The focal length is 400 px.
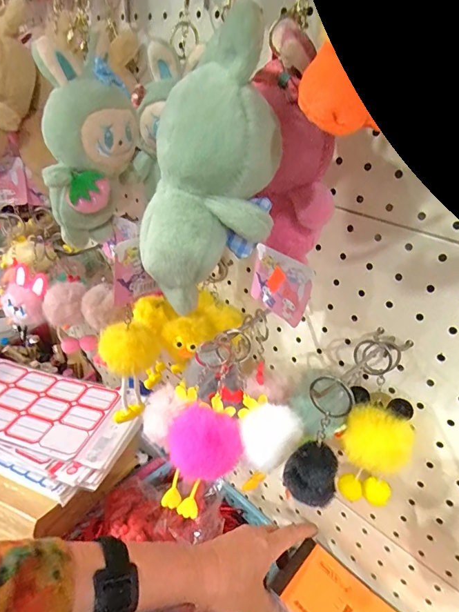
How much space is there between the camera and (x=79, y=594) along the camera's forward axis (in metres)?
0.31

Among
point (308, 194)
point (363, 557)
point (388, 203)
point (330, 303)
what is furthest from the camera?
point (363, 557)

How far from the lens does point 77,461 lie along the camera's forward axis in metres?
0.45

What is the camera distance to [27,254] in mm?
545

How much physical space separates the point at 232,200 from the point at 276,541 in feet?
1.19

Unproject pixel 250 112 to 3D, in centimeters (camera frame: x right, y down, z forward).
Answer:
(1.0, -9.8, 20.3)

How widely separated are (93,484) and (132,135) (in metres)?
0.36

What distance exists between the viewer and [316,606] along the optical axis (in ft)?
1.32

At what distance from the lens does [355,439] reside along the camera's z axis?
32.8 cm

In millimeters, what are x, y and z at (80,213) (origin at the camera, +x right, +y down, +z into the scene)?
(-125, -78, 336)

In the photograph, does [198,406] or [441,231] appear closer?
[441,231]

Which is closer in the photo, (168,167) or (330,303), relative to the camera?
(168,167)

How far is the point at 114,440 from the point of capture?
480mm

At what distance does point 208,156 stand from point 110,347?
8.96 inches

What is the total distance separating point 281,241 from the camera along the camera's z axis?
304mm

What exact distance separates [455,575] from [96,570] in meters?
0.31

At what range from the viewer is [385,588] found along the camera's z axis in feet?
1.38

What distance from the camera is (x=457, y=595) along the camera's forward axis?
1.206 feet

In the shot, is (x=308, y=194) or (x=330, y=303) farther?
(x=330, y=303)

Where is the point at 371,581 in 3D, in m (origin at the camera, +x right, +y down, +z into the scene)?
(0.151, 0.293, 0.430)

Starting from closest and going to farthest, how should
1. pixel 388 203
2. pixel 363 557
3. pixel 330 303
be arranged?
1. pixel 388 203
2. pixel 330 303
3. pixel 363 557

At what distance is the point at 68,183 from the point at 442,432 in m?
0.36

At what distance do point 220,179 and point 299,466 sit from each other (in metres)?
0.20
